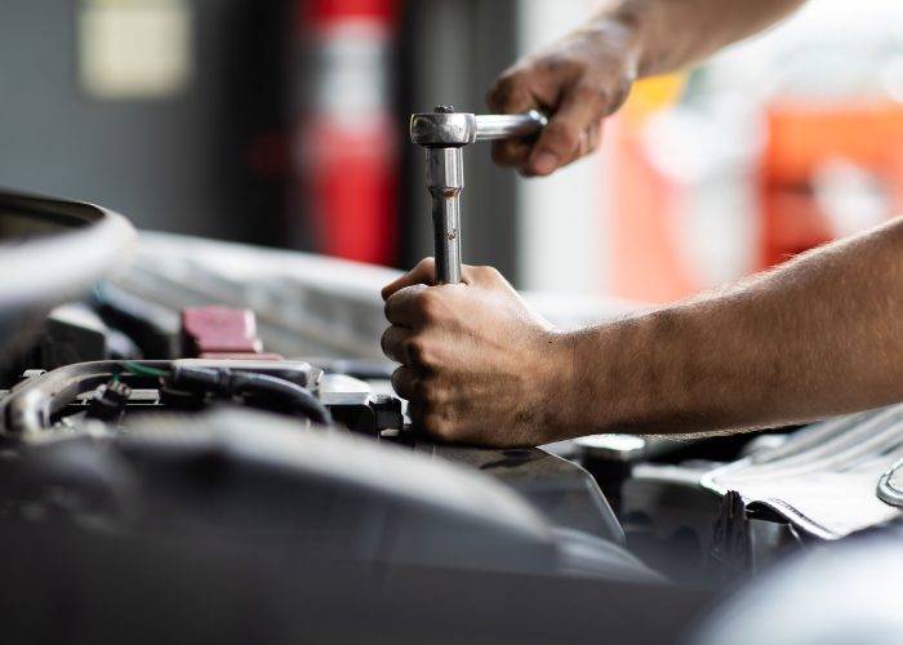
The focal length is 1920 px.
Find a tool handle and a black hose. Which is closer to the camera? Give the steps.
Tool handle: at (510, 125), depth ≈ 121.0 cm
Black hose: at (253, 388), depth ≈ 95.8 cm
Compare the depths: 95.8 < 121.0
Closer: black hose
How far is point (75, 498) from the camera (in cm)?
80.3
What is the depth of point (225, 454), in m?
0.779
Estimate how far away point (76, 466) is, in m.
0.800
